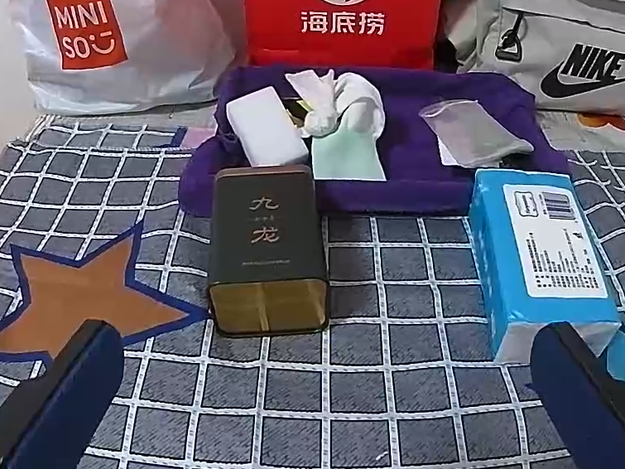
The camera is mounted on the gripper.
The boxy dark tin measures 0.077 m across.
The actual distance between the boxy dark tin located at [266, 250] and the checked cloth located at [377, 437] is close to 0.143 m.
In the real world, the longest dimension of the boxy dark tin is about 0.130 m.
